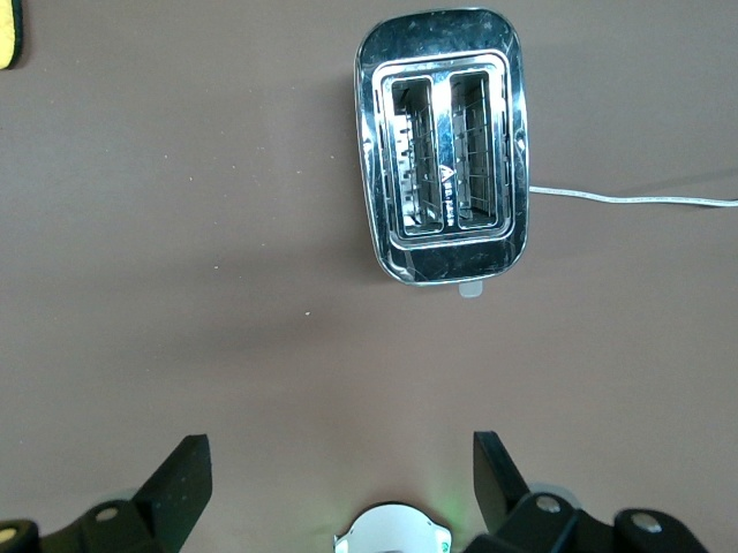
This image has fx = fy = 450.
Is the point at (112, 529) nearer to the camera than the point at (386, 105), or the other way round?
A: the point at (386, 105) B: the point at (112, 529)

B

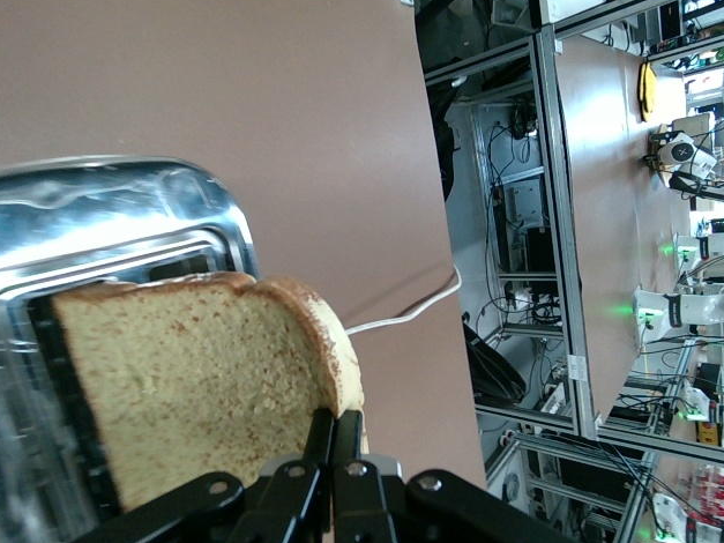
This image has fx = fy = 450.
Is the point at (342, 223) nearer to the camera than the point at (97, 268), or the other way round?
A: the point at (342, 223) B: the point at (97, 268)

B

